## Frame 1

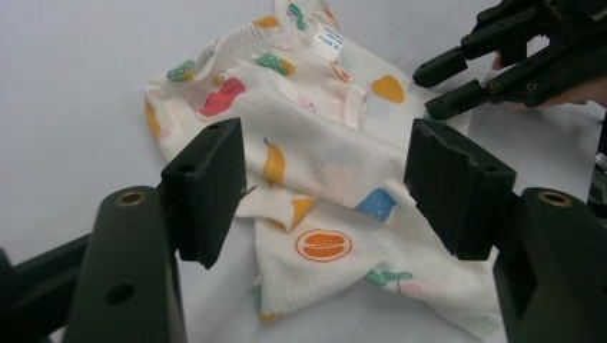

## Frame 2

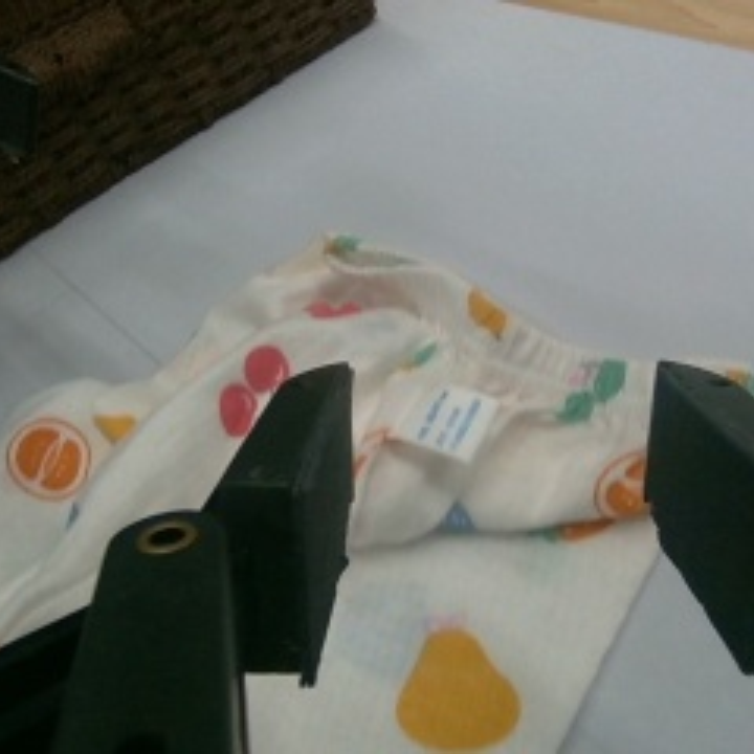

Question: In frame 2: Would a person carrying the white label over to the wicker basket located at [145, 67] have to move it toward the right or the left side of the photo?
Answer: left

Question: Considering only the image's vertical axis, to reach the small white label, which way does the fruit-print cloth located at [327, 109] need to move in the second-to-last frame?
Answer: up

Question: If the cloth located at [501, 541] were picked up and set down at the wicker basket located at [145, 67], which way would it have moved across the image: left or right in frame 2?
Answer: left

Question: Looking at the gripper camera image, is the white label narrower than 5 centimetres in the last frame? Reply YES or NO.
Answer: YES

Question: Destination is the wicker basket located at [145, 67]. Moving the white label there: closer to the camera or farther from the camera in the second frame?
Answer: farther

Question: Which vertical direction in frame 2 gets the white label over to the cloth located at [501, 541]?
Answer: down

